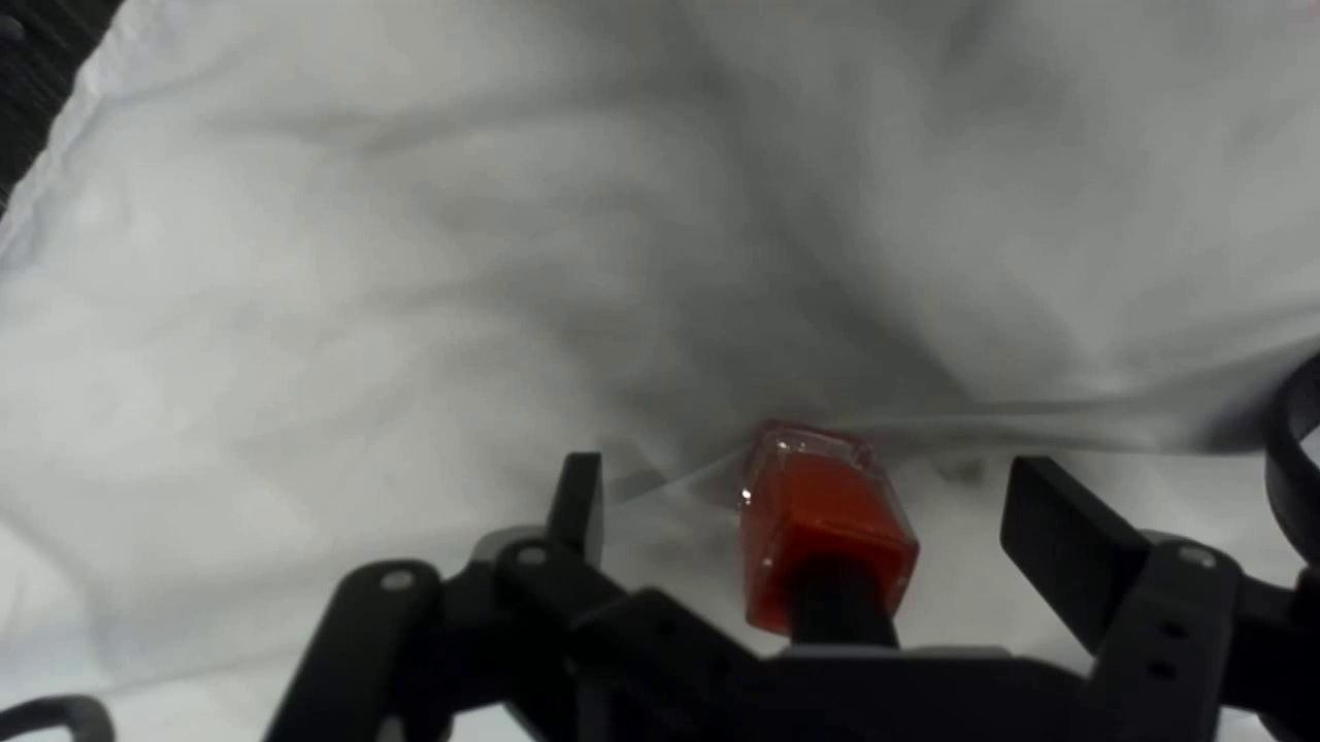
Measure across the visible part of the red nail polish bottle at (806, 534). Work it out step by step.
True size ~ 3.6 cm
Opposite edges: (741, 532), (915, 538)
Size in pixels = sqrt((915 - 741)**2 + (538 - 532)**2) = 174 px
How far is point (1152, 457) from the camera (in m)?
0.174
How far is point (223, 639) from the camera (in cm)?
20.2
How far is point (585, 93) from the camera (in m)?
0.157
